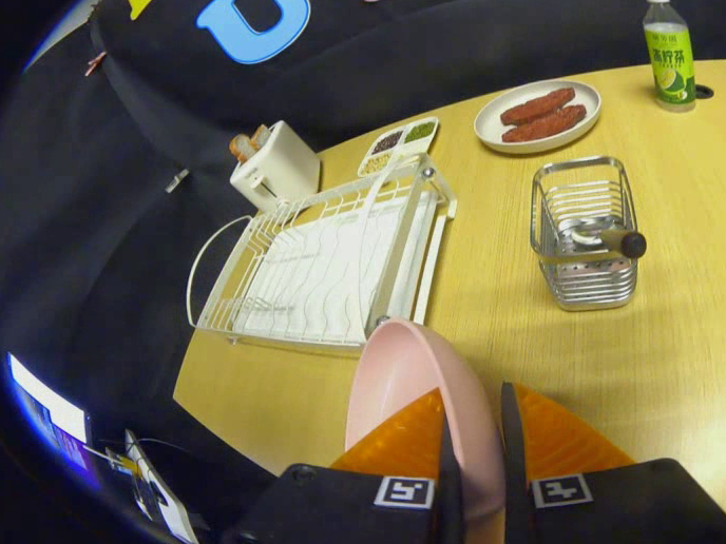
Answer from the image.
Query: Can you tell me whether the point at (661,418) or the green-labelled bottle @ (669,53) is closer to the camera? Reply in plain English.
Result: I'd say the point at (661,418).
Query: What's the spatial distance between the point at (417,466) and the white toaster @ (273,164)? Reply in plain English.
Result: Around 63.4 cm.
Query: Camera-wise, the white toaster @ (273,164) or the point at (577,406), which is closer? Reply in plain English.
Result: That would be the point at (577,406).
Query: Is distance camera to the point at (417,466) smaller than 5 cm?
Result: No.
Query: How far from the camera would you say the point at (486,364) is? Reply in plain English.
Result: 27.5 cm, roughly.
